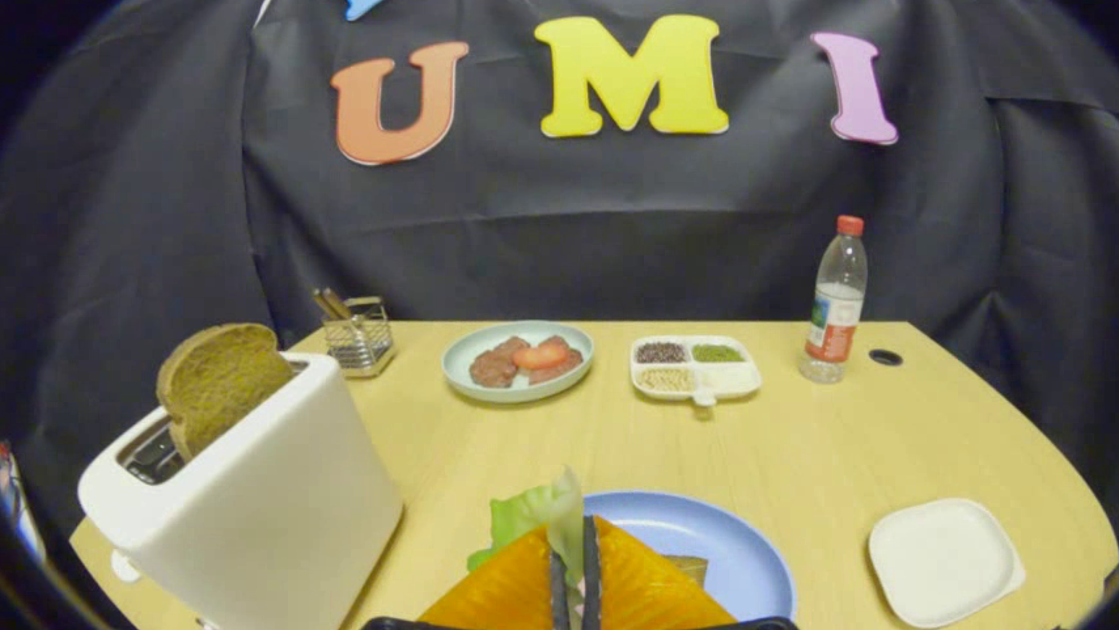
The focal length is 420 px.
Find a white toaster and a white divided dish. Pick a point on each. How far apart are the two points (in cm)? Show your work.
White toaster: at (267, 525), depth ~ 14.7 cm
White divided dish: at (741, 377), depth ~ 48.8 cm
Offset across the image ~ 35.5 cm
Depth offset = 48.8 - 14.7 = 34.1 cm
Distance = sqrt(offset across the image**2 + depth offset**2) = sqrt(35.5**2 + 34.1**2) = 49.2 cm
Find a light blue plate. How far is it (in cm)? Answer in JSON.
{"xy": [719, 538], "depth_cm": 26.0}
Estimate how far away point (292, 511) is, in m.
0.169
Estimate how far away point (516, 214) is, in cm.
75.7
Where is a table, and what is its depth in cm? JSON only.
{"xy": [791, 447], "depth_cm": 37.4}
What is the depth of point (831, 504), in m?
0.291
